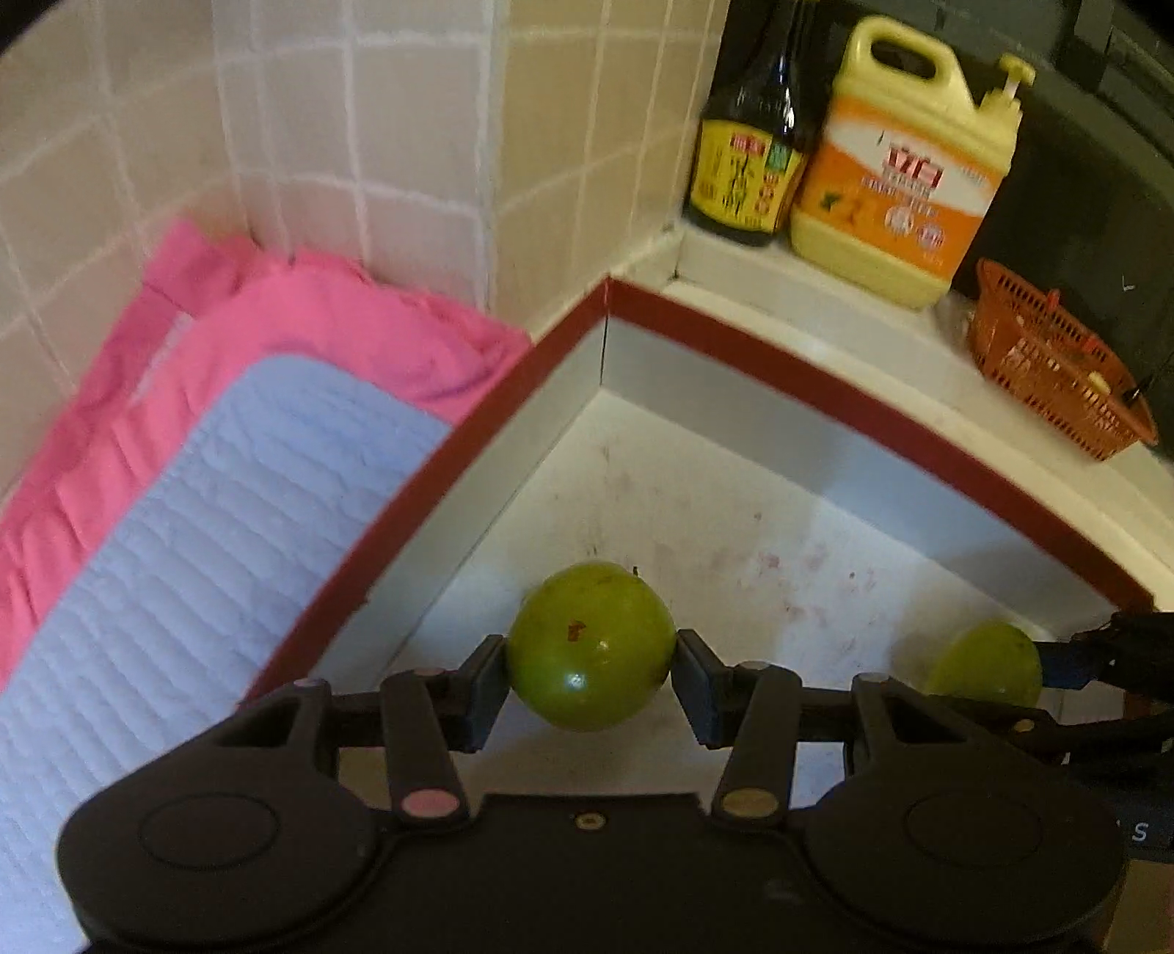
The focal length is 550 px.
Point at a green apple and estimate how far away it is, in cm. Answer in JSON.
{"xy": [593, 637], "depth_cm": 12.6}
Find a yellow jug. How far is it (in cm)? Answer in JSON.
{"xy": [907, 170], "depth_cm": 28.9}
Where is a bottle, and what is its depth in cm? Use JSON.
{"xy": [756, 133], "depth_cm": 31.2}
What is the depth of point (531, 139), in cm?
18.8
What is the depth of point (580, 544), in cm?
22.1
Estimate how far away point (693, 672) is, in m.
0.12
